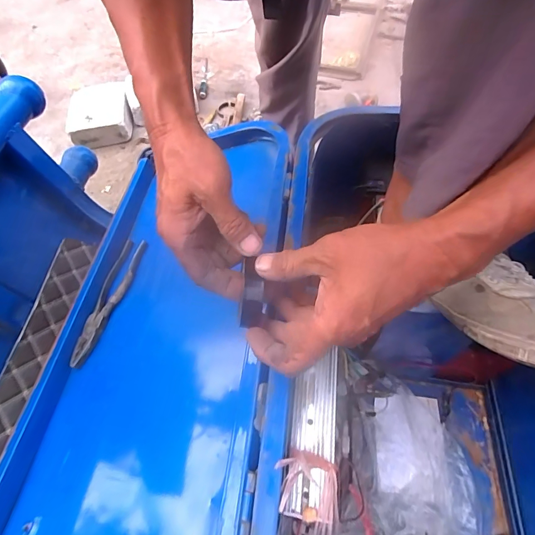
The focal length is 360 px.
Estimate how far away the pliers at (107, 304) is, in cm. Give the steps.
Opposite edges: (141, 241), (71, 368)
Actual span across the line of sight ≈ 21.7 cm
Span in the image = √((141 - 71)² + (368 - 241)²) = 145 px
Depth = focal length × actual span / span in the image = 360 × 21.7 / 145 = 53.9 cm
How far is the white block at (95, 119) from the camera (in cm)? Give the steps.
Opposite edges: (65, 121), (133, 121)
Actual span across the line of sight ≈ 24.4 cm
Span in the image = 133 - 65 = 68 px
Depth = focal length × actual span / span in the image = 360 × 24.4 / 68 = 129.2 cm
